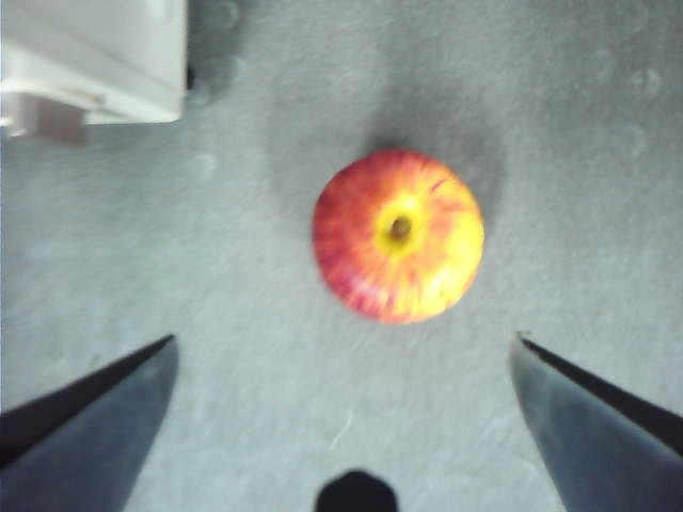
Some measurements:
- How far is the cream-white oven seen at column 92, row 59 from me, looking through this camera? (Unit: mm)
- approximately 168 mm
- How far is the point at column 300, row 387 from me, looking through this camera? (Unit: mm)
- approximately 263 mm
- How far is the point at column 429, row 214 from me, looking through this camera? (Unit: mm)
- approximately 186 mm
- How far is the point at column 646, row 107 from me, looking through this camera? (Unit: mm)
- approximately 232 mm
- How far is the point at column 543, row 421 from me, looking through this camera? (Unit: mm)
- approximately 115 mm
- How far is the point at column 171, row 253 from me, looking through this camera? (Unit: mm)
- approximately 271 mm
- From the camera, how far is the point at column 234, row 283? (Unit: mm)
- approximately 267 mm
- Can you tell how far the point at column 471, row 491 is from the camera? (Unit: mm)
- approximately 251 mm
